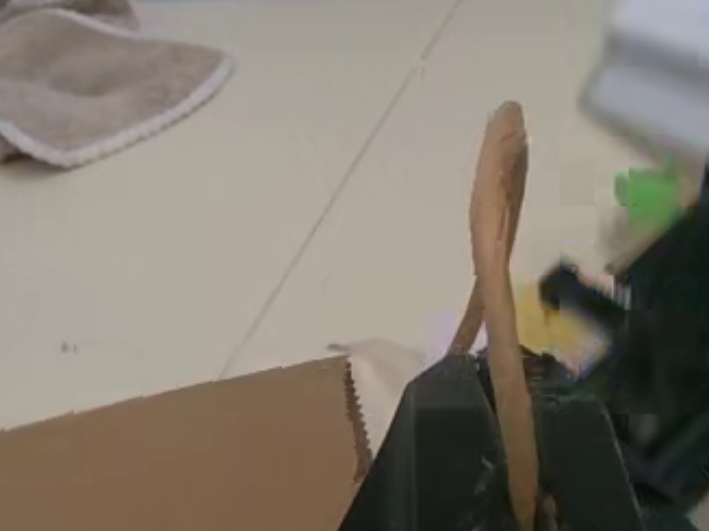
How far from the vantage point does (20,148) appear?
598 millimetres

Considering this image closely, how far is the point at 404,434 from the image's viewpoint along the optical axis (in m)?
0.07

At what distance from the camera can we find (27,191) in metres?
0.60

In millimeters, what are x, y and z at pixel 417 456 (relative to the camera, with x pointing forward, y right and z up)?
(68, 5, -15)

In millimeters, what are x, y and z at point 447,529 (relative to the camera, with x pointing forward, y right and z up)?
(62, 7, -19)

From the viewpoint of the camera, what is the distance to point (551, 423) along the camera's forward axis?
71mm

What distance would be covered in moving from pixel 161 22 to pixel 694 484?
744 mm

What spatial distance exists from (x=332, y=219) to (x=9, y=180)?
263 mm

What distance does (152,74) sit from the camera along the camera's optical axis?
2.287 ft

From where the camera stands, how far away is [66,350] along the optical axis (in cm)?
44.2

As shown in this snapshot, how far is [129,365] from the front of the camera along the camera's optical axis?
42.0 cm

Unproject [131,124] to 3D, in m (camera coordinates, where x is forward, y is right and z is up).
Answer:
(0.637, -0.158, 0.100)

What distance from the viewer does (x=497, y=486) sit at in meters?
0.07

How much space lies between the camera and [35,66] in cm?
69.3
